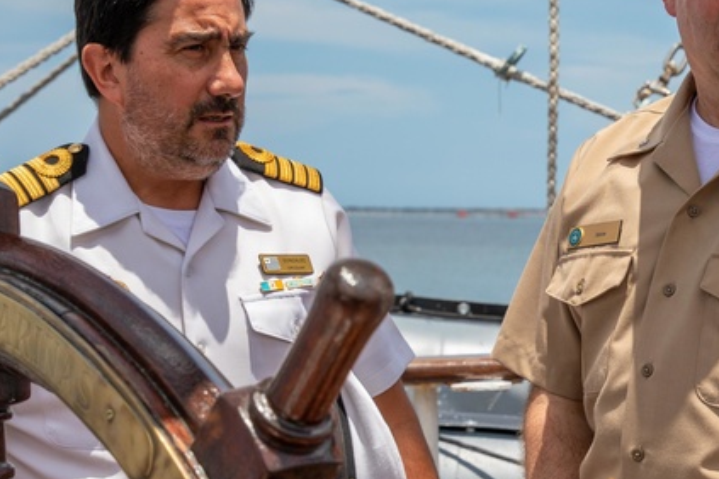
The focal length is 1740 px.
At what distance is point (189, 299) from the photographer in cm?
219

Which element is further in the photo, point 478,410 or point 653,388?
point 478,410

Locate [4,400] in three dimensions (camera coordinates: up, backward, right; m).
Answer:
(-0.10, -1.13, -0.22)

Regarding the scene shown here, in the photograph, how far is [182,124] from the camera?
217 cm

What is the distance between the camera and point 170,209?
2.26m

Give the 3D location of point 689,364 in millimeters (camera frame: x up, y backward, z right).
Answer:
(-159, -2185, 418)

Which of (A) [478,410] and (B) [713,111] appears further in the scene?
(A) [478,410]

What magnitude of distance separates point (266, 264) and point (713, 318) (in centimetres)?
57

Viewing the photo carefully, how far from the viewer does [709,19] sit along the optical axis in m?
2.30

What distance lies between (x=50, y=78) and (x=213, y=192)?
2611mm

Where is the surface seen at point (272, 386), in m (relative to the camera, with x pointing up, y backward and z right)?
(-0.07, -0.86, -0.04)

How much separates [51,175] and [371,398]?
1.63ft

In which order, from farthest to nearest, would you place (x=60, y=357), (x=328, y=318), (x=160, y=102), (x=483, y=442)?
(x=483, y=442) → (x=160, y=102) → (x=60, y=357) → (x=328, y=318)

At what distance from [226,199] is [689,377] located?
63 centimetres

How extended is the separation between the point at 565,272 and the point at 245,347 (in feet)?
1.64

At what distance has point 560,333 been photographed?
2435 mm

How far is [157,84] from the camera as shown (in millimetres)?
2168

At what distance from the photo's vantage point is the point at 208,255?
7.32 ft

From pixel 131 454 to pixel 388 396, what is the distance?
1.43 m

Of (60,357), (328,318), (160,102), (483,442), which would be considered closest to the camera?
(328,318)

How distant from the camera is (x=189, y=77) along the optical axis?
7.10ft

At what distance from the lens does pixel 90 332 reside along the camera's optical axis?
0.96 m

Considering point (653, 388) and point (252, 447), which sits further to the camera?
point (653, 388)
